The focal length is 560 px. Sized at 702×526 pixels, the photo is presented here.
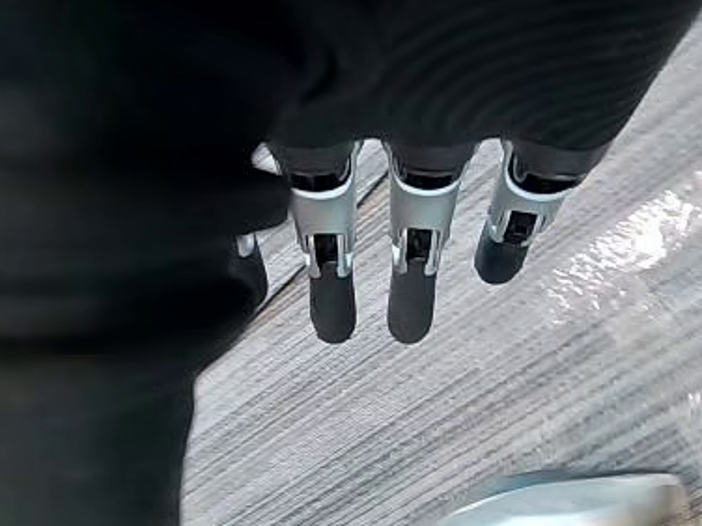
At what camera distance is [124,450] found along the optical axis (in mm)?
53

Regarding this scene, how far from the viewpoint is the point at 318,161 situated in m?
0.113

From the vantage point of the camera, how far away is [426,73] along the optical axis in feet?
0.236

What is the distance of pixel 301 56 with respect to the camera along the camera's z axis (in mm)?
57

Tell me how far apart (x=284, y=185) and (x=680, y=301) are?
0.518 m

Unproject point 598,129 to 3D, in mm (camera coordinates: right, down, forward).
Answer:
(38, -20, 90)

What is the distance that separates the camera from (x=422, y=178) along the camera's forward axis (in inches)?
5.12

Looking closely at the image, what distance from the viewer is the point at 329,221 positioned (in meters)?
0.139

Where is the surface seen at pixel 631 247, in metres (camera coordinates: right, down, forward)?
(0.260, -0.014, 0.516)

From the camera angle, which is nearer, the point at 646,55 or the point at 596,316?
the point at 646,55

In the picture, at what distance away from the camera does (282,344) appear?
0.650m

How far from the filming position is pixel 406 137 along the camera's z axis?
8.7 cm

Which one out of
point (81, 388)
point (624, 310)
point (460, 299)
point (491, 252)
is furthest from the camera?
point (460, 299)

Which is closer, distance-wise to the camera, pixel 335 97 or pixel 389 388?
pixel 335 97

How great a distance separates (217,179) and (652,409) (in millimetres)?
514

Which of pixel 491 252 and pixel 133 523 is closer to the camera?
pixel 133 523

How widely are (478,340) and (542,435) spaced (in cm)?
11.0

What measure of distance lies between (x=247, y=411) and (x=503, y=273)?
53.2cm

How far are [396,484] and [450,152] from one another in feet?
1.629

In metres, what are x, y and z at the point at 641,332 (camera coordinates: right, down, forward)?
(0.261, 0.063, 0.490)

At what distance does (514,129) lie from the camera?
8.7 cm

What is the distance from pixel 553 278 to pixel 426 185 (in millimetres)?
445

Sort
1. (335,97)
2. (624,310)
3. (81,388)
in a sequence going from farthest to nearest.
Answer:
1. (624,310)
2. (335,97)
3. (81,388)
